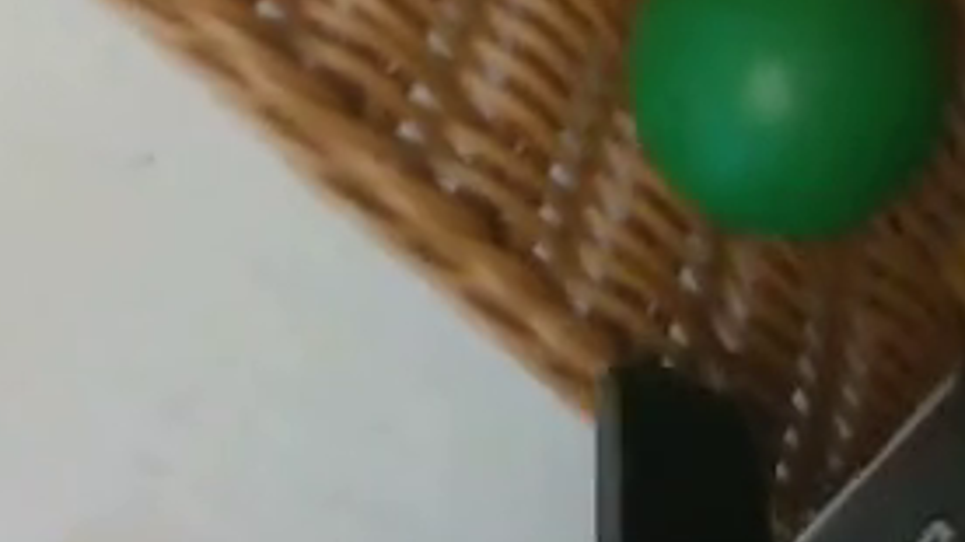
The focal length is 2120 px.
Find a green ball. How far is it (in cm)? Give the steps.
Location: (795, 33)
Edges: (631, 71), (952, 71)
Apparent size = 952 - 631 = 321 px
Real size ≈ 4.2 cm
Distance = focal length × real size / apparent size = 2120 × 4.2 / 321 = 27.7 cm
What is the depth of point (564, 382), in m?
0.290
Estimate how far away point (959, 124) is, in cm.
31.3
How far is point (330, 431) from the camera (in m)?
0.397
